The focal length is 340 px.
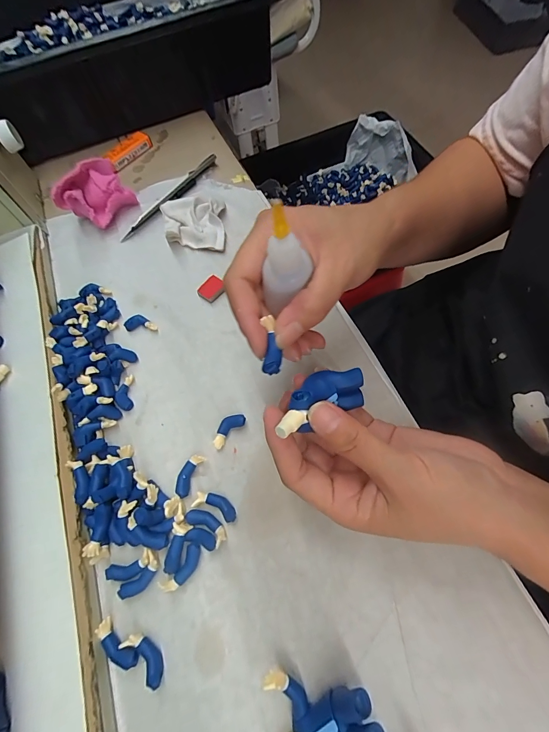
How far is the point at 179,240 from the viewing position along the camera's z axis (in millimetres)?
325

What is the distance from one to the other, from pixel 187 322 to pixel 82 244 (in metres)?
0.156

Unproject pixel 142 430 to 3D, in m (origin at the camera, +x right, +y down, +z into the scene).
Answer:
(-0.098, 0.048, 0.249)

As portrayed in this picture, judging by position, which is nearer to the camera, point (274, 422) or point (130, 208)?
point (274, 422)

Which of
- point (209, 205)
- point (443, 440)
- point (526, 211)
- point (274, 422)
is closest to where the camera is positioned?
point (274, 422)

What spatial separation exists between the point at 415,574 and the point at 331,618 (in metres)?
0.054

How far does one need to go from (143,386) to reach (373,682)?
9.19 inches

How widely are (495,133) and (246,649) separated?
395 millimetres

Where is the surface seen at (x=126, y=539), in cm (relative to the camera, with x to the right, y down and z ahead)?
(-9.3, 11.0, 21.1)

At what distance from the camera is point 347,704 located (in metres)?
0.157

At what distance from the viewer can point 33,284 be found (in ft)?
0.965

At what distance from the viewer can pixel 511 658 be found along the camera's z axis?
176 millimetres

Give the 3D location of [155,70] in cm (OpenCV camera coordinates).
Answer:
(-13.4, -33.2, 37.7)

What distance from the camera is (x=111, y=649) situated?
0.186 metres

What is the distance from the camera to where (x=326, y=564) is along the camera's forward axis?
0.200 meters

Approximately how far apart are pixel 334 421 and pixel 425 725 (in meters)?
0.158

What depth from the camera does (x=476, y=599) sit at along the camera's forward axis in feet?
0.621

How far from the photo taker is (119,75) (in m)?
0.363

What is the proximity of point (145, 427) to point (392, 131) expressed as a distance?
677mm

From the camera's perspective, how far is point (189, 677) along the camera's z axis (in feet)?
0.605

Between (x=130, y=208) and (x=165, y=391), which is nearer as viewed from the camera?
(x=165, y=391)

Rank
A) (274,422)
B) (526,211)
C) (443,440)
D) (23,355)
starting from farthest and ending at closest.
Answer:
(23,355), (526,211), (443,440), (274,422)

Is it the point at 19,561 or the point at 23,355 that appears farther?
the point at 23,355
